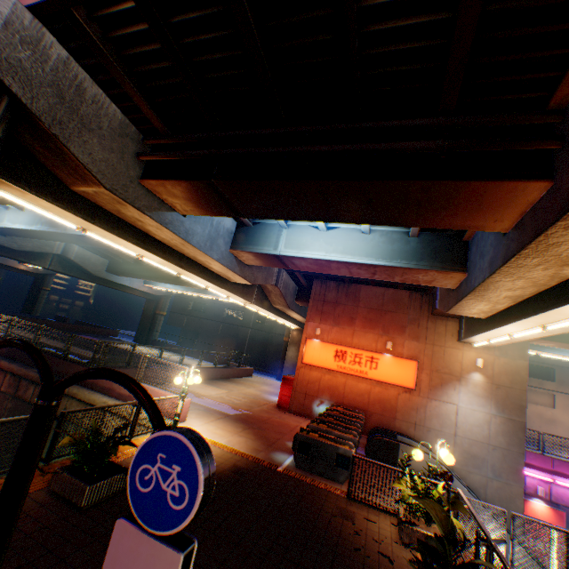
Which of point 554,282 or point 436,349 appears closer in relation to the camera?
point 554,282

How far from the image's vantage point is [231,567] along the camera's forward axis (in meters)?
4.96

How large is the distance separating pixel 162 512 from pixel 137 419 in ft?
29.5

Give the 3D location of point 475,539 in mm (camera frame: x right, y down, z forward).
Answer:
(3634, 4854, 5422)

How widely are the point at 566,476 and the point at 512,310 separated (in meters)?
15.1

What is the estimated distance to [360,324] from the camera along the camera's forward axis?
59.2 feet

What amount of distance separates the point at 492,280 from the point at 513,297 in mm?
1731

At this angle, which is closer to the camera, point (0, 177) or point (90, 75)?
point (0, 177)

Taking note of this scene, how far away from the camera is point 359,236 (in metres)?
11.5

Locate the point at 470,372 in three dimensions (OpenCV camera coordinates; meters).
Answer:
(10.19, 4.84, 15.56)

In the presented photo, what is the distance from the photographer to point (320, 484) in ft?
29.1

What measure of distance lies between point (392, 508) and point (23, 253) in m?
32.7

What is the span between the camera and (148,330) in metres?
39.7

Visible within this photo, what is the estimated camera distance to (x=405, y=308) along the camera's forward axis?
1744 cm

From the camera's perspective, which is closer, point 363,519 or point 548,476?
point 363,519

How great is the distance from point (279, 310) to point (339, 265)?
13111mm

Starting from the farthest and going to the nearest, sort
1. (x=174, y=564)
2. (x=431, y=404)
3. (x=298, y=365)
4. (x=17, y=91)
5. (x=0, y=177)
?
(x=298, y=365) → (x=431, y=404) → (x=0, y=177) → (x=17, y=91) → (x=174, y=564)

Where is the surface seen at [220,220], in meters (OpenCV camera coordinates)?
(-2.79, -2.75, 12.30)

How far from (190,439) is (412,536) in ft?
25.5

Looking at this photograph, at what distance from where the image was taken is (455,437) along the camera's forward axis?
15.0m

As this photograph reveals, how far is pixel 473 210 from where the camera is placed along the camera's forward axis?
633 cm

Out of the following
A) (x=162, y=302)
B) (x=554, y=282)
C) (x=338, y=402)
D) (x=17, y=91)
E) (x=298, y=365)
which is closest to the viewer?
(x=17, y=91)

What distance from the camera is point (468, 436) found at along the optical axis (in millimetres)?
14852
